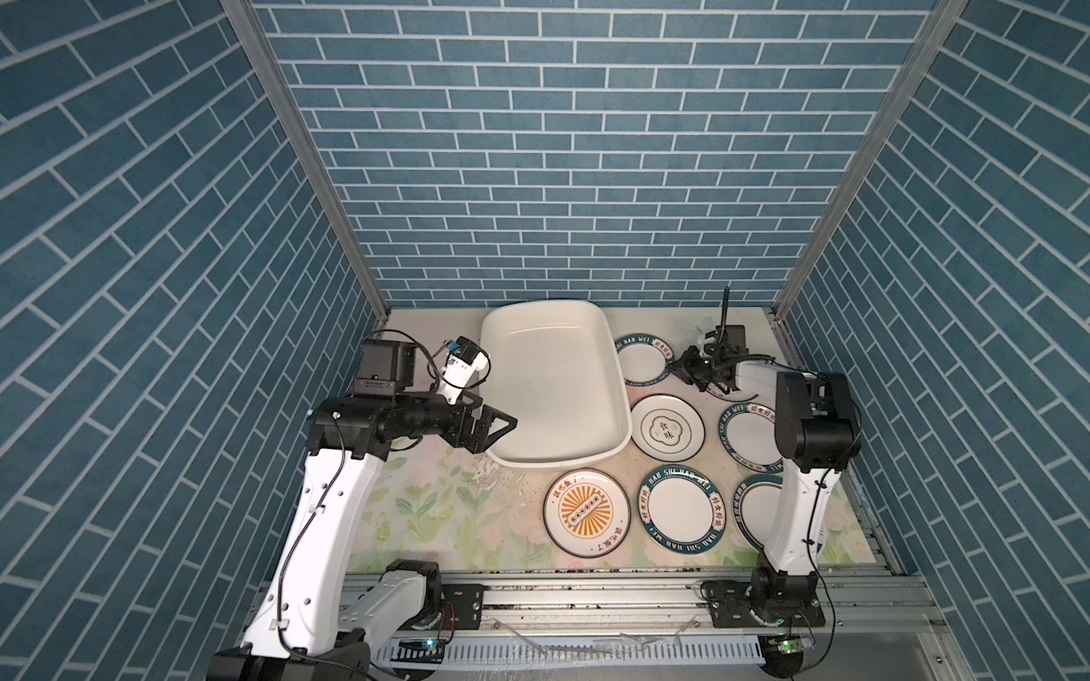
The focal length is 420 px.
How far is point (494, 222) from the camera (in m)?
1.05
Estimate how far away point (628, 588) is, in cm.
78.7
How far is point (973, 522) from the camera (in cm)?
68.7
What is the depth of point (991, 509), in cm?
65.4
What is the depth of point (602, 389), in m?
1.05
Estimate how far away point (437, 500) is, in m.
0.88
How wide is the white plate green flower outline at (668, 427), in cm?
17.8
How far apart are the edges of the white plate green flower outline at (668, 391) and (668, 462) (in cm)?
17.3
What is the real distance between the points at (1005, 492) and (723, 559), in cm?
44.5
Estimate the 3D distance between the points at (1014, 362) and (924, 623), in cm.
48.8
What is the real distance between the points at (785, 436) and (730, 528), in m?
0.34
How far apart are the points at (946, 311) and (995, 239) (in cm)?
13.3
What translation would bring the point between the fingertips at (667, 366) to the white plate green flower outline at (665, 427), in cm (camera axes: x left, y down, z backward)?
2.4, 13.8, 8.3
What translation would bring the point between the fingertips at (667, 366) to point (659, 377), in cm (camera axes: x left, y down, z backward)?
2.4, 2.6, 2.2
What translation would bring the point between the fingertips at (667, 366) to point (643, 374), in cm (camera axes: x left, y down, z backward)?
5.9, 2.0, -1.1
